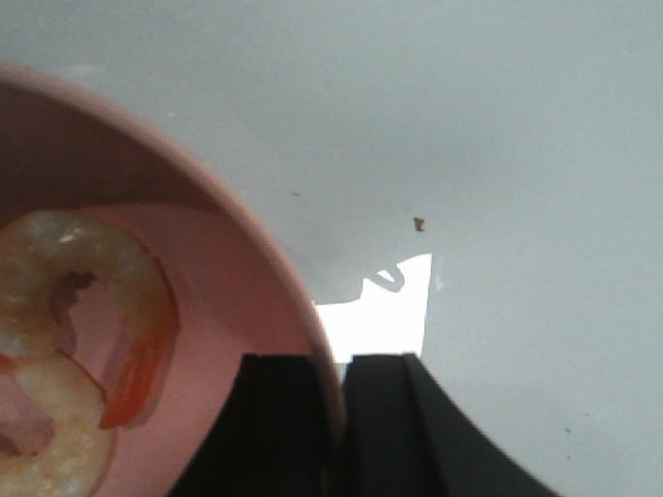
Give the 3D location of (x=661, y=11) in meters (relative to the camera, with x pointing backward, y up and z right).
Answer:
(-0.161, 0.061, 0.085)

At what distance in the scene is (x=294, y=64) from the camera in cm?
15.0

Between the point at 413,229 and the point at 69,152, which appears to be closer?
the point at 69,152

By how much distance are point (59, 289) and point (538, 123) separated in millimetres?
129

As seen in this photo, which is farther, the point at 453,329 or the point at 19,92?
the point at 453,329

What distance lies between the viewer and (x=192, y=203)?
0.495ft

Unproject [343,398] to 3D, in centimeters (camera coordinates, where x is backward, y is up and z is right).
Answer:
(-9.7, -2.3, 0.2)

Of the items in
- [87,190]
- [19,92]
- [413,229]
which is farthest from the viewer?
[413,229]

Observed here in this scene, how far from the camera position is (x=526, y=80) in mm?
161

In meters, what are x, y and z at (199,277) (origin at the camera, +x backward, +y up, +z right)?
(-0.155, -0.007, -0.033)

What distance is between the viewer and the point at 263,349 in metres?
0.155

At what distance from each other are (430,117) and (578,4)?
4.6 centimetres

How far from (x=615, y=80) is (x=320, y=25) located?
0.259 feet

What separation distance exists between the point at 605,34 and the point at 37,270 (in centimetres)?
15.3

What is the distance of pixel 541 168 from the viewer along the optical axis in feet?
0.549

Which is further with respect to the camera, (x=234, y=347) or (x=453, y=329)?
(x=453, y=329)

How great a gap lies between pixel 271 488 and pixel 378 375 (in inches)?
1.22

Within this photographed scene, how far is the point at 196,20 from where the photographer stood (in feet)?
0.467

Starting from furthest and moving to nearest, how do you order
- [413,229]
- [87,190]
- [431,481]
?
[413,229] → [87,190] → [431,481]

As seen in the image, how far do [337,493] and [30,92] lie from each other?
9.8cm

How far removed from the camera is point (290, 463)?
8.1cm

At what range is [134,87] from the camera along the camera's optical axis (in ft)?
0.475

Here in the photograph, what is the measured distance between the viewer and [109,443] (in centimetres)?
15.6
